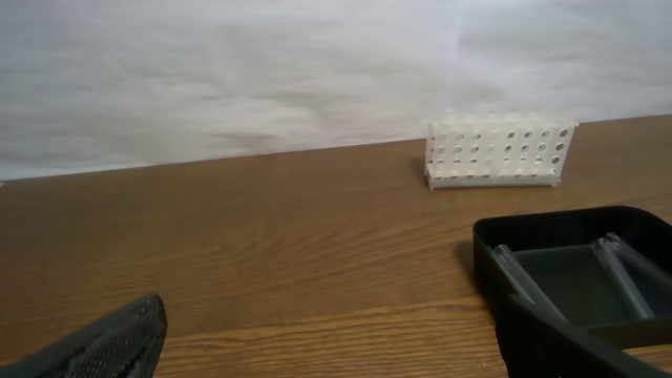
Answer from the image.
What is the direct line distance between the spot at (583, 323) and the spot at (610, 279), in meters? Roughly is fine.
Around 0.07 meters.
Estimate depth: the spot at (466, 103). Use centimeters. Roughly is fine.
Roughly 63 centimeters from the viewpoint.
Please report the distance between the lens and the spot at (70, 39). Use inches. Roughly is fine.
20 inches from the camera.
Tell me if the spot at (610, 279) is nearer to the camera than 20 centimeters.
No.
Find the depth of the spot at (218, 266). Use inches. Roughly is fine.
Estimated at 15 inches.
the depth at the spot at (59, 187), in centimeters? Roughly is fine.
57 centimeters, roughly.
